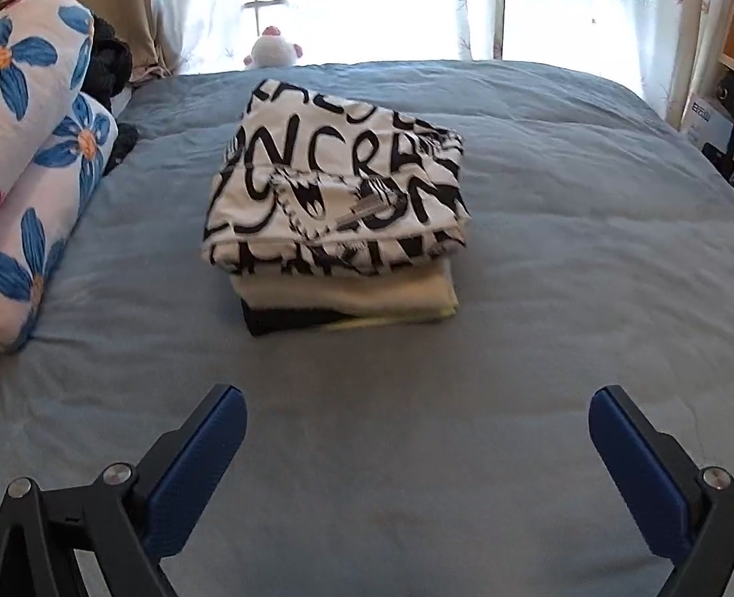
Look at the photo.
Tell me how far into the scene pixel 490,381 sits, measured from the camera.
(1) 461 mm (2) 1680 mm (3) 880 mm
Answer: (1) 461 mm
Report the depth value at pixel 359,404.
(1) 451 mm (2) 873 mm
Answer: (1) 451 mm
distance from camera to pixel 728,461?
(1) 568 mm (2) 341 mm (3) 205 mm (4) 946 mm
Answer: (2) 341 mm
